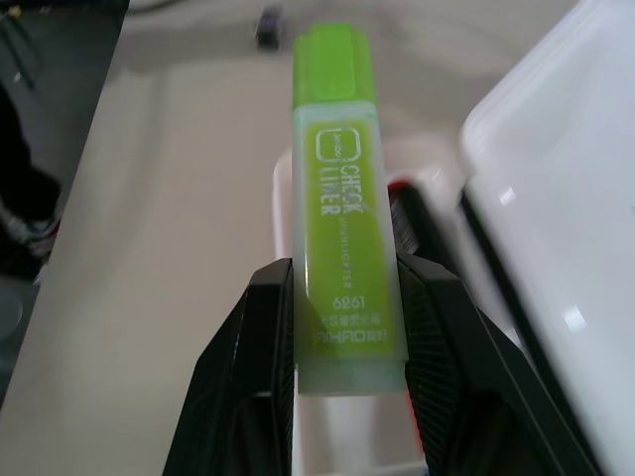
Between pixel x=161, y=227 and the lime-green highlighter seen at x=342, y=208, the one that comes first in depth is the lime-green highlighter seen at x=342, y=208.
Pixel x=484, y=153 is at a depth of 0.186 m.
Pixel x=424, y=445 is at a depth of 0.076 m.
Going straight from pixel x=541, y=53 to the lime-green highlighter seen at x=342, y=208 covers 0.135 m.
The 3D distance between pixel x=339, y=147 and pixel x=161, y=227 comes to 0.141 m.
